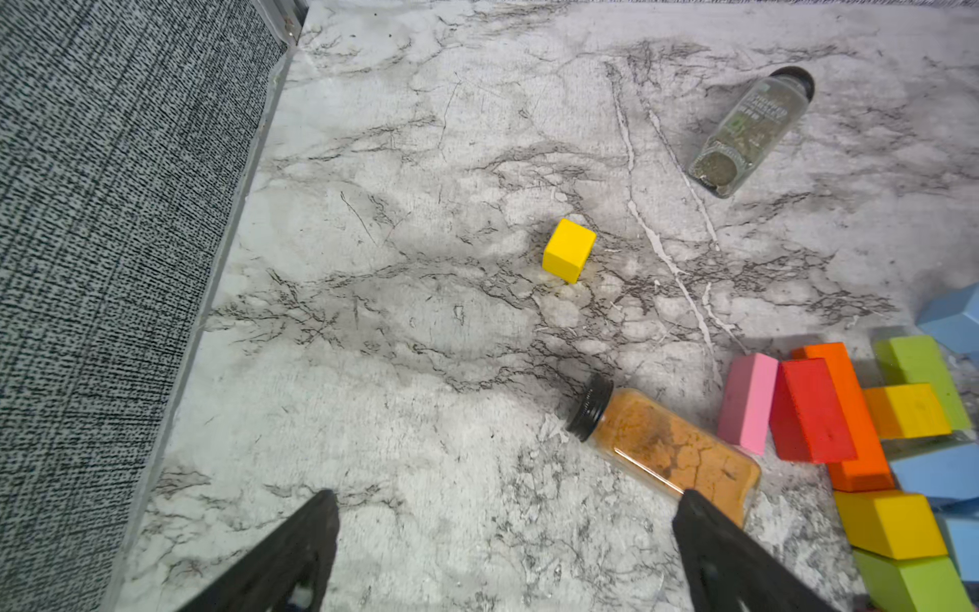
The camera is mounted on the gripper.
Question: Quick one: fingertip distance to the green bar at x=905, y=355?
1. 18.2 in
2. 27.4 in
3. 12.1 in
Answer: 3

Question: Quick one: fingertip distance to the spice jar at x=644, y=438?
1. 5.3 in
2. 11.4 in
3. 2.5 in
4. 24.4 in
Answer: 1

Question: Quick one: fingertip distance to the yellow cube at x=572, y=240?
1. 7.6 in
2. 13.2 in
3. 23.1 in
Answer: 1

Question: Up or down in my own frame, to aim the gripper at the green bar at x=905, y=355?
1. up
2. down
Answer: 2

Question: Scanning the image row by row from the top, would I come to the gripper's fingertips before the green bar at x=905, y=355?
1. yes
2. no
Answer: 2

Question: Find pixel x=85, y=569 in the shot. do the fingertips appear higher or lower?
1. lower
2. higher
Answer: 2

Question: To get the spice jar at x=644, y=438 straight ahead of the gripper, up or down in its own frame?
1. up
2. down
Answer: 2

